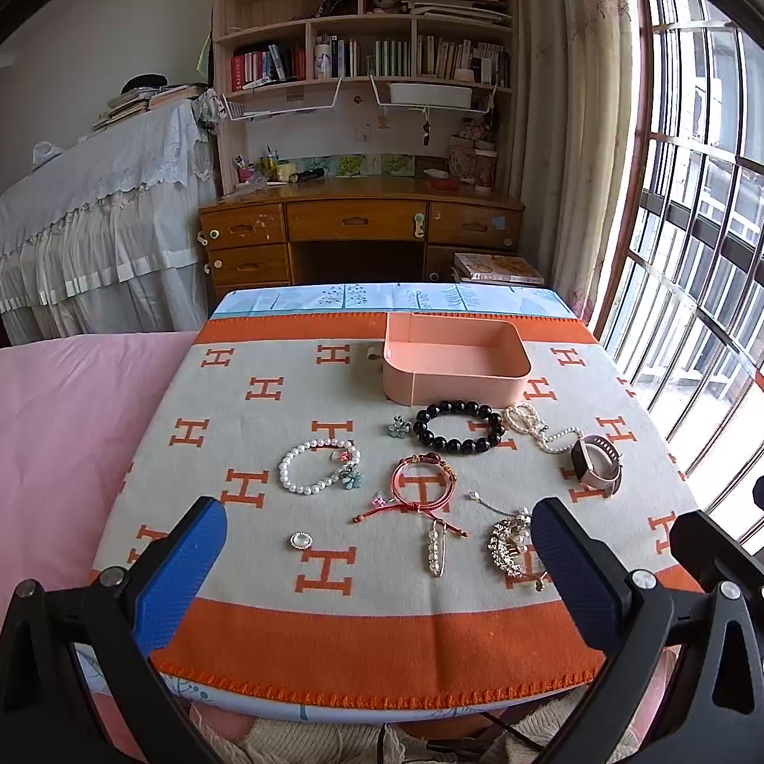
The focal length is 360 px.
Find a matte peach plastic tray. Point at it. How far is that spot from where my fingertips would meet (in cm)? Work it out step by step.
Where the fingertips would meet: pixel (373, 492), depth ≈ 13.1 cm
Matte peach plastic tray: pixel (436, 359), depth ≈ 47.7 cm
Ahead = object depth - fingertip depth = 47.7 - 13.1 = 34.6 cm
Right of the fingertips ≈ 8.4 cm
Down from the fingertips ≈ -8.7 cm
Total distance = √(ahead² + right² + down²) = √(34.6² + 8.4² + (-8.7)²) = 36.7 cm
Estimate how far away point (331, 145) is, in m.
1.364
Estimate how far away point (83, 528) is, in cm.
39.5
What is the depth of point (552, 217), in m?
0.921
